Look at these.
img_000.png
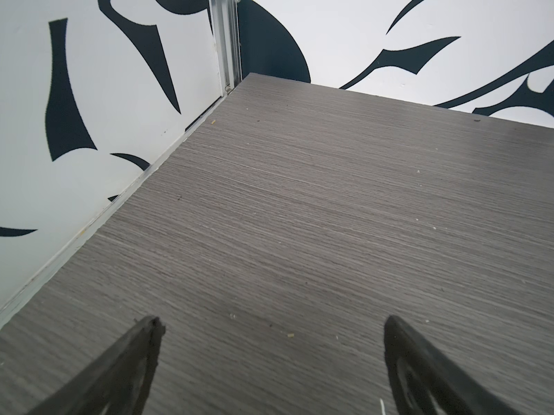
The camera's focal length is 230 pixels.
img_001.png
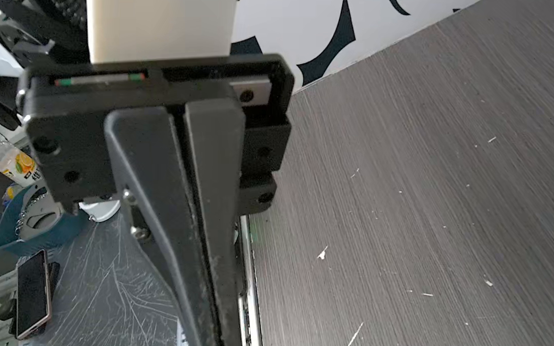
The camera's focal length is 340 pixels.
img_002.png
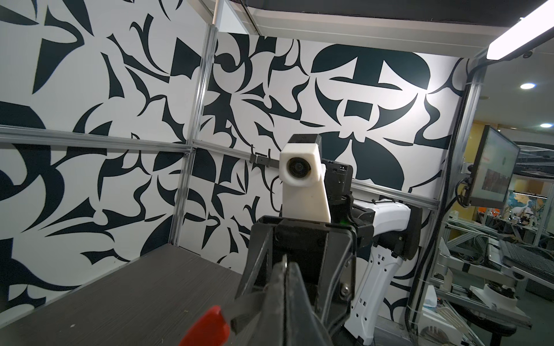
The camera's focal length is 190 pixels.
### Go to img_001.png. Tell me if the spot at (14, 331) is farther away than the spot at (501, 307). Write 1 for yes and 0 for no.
1

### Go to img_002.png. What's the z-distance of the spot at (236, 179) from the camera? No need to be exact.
863 millimetres

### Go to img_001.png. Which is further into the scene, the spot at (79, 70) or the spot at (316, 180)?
the spot at (316, 180)

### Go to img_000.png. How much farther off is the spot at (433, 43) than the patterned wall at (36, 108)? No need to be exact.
143 millimetres

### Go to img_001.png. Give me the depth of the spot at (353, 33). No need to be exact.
696 millimetres

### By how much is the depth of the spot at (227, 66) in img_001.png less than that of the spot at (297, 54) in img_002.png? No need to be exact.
658 millimetres

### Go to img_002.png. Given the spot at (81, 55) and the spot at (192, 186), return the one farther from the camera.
the spot at (192, 186)

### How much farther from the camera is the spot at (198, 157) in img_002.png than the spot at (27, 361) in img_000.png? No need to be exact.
767 millimetres

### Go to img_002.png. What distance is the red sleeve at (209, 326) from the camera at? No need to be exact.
100 millimetres

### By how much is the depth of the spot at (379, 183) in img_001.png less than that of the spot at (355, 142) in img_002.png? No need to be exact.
250 millimetres

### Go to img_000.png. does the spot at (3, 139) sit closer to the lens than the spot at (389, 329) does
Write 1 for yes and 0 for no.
0

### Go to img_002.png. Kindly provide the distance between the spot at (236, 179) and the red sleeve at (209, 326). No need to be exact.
782 millimetres

